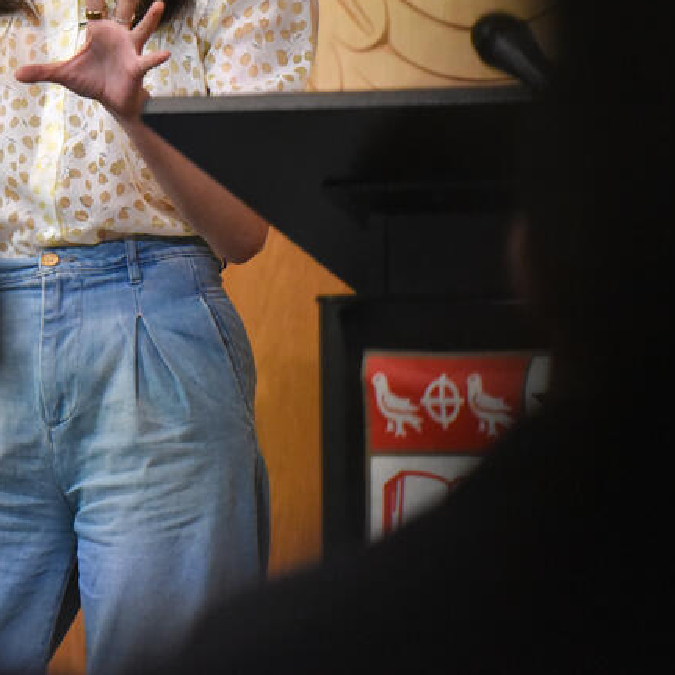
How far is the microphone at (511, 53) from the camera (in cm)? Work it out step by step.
Opposite edges: (473, 23), (550, 72)
True size parallel to the image plane ≈ 8.8 cm
Size in pixels = sqrt((550 - 473)^2 + (72 - 23)^2) = 91 px
Focal length ≈ 8110 px
Depth = focal length * true size / size in pixels = 8110 * 8.8 / 91 = 784.3 cm
